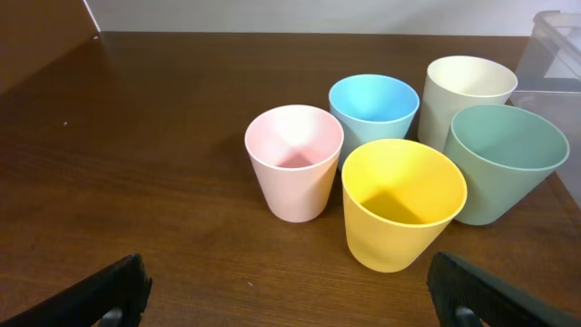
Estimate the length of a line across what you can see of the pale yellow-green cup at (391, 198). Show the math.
True size ≈ 7.4 cm
Edge pixels: (347, 157), (434, 238)
Size in the image = √((434 - 347)² + (238 - 157)²) = 119 px
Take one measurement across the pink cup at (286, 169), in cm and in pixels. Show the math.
True size ≈ 9.8 cm
Edge pixels: (275, 214), (302, 106)
Size in the image = √((302 - 275)² + (214 - 106)²) = 111 px
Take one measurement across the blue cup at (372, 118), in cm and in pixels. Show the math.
True size ≈ 6.7 cm
Edge pixels: (340, 122), (415, 113)
Size in the image = √((415 - 340)² + (122 - 113)²) = 76 px
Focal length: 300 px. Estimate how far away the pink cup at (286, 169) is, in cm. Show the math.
Depth = focal length · true size / size in the image = 300 · 9.8 / 111 = 26.5 cm
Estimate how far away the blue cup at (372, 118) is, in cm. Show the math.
Depth = focal length · true size / size in the image = 300 · 6.7 / 76 = 26.4 cm
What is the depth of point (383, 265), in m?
0.218
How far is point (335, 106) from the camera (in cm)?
27.1
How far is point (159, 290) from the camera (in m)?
0.232
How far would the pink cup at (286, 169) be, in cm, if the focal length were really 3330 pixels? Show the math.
Depth = focal length · true size / size in the image = 3330 · 9.8 / 111 = 294.0 cm
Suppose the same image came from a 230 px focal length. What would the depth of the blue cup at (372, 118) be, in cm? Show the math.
Depth = focal length · true size / size in the image = 230 · 6.7 / 76 = 20.3 cm
